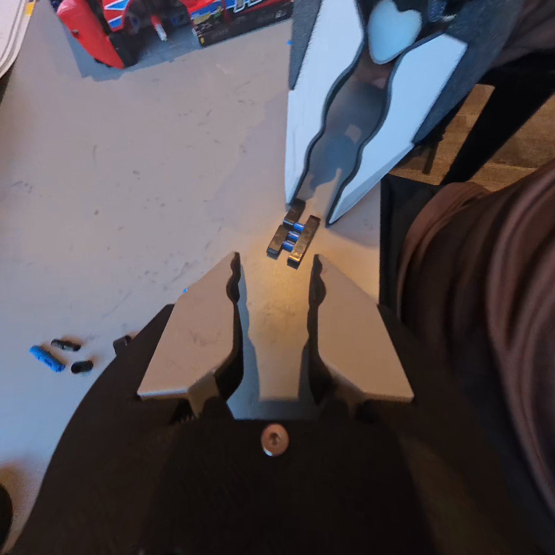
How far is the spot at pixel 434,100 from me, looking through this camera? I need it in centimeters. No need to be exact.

12 cm

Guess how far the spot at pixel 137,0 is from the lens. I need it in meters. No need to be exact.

0.20 m

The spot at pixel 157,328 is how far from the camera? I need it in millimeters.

82 mm

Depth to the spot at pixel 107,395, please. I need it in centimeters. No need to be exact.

6 cm

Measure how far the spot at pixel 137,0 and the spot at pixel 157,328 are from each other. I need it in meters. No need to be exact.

0.29 m

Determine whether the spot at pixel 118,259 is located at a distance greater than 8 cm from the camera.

yes

